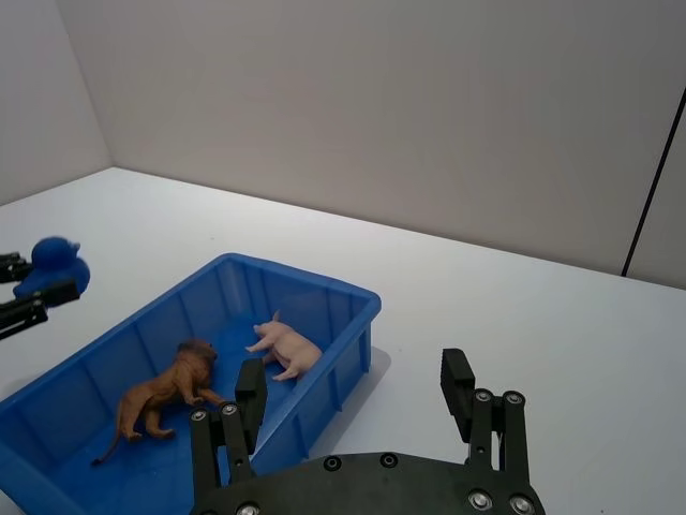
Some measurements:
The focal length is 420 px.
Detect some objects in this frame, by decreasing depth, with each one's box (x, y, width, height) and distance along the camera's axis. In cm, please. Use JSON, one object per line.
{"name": "pink pig figurine", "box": [245, 311, 77, 70], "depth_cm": 35.7}
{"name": "brown lion figurine", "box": [91, 339, 133, 127], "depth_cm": 33.5}
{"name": "blue plastic bin", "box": [0, 254, 381, 261], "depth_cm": 30.1}

